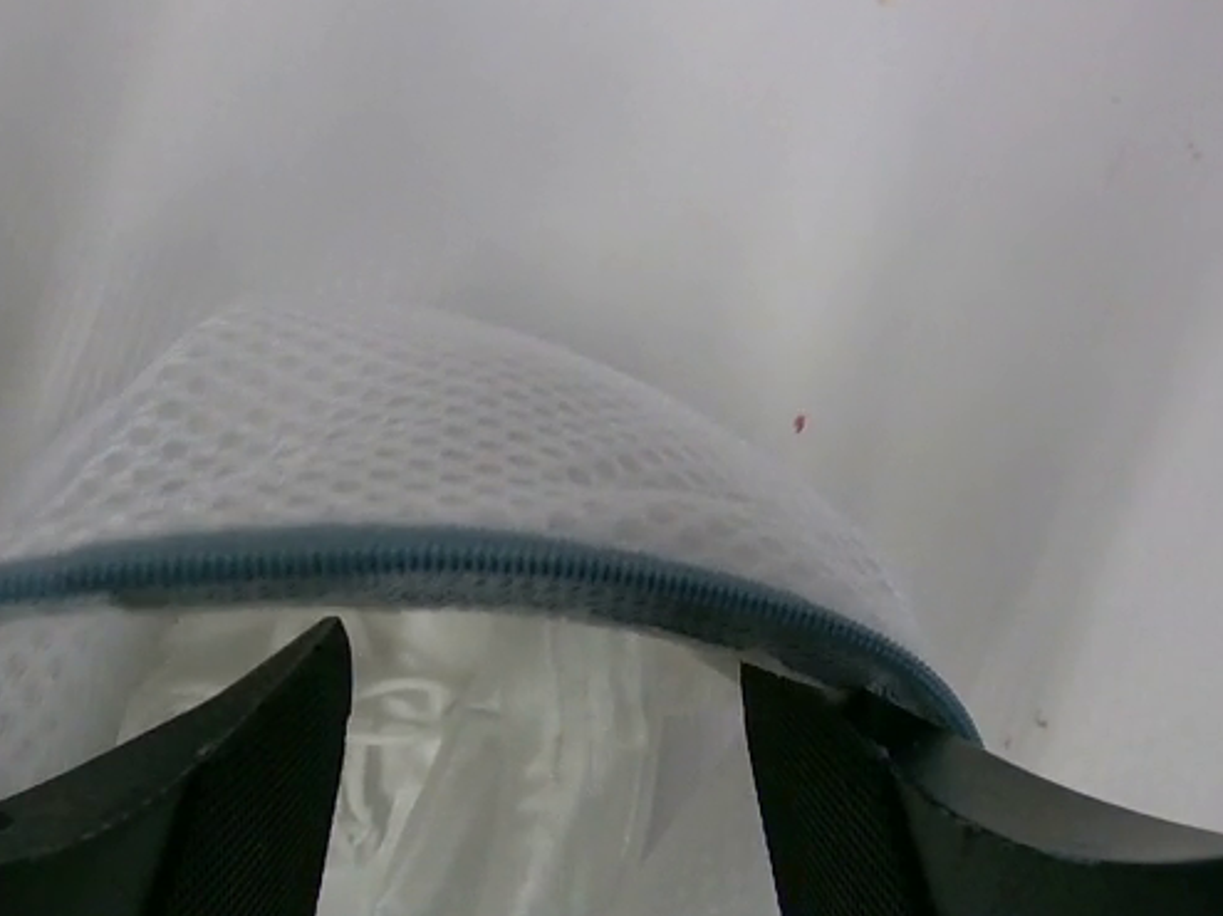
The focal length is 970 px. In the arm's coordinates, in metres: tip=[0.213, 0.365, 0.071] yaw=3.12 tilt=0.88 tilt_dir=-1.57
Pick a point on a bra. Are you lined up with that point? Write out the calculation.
Bra: pixel (511, 907)
Going straight down, the gripper lands at: (552, 612)
Error right in the image ≈ -0.010 m
Error up in the image ≈ -0.063 m
Image right, in the arm's axes = (cos(yaw), sin(yaw)) = (cos(3.12), sin(3.12)) = (-1.000, 0.022)
Image up, in the arm's axes = (-sin(yaw), cos(yaw)) = (-0.022, -1.000)
Move = error right × image right + error up × image up = -0.010 × (-1.000, 0.022) + (-0.063) × (-0.022, -1.000) = (0.011, 0.063) m
Target = tip + move = (0.213, 0.365) + (0.011, 0.063) = (0.224, 0.428) m
Distance to move = √(0.011² + 0.063²) = 0.064 m
Lined up (within 0.02 m)? 0.064 ≥ 0.02, so no
